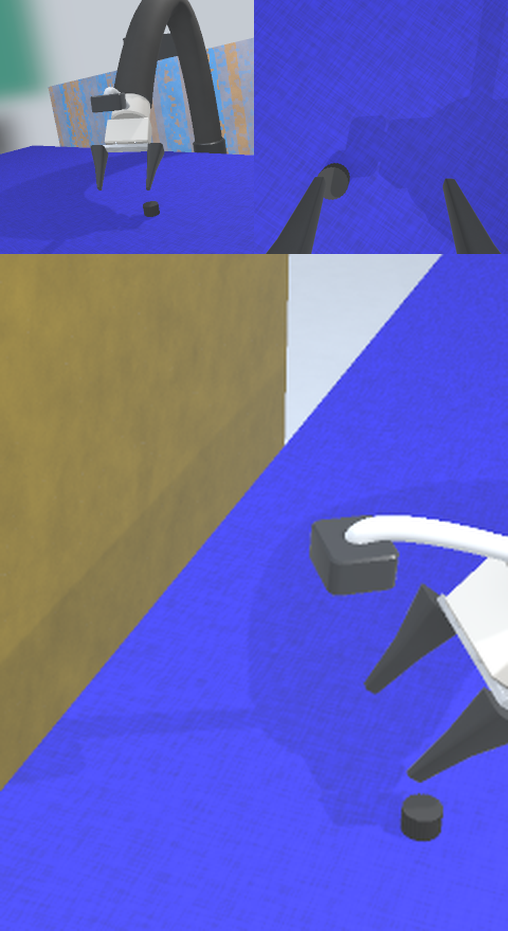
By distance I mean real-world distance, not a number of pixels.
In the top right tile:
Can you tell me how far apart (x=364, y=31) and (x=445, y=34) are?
0.073 m

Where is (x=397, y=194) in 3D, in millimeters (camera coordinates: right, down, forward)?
(14, 59, 180)

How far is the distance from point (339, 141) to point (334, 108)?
0.029 m

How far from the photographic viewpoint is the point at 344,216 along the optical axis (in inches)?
6.94

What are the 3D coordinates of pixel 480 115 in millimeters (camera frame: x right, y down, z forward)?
(90, -10, 185)

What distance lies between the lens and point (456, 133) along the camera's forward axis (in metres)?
0.183

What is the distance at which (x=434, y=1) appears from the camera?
0.179 metres

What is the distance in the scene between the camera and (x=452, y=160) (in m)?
0.183

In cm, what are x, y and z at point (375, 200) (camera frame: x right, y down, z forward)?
(-0.5, 6.4, 17.8)

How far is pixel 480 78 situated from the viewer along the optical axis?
0.184 meters

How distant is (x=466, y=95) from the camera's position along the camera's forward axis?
0.601 feet

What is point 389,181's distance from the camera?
7.04 inches

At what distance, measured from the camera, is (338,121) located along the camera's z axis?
0.572 feet

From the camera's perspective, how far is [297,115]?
0.563ft

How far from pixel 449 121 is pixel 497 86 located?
55 mm
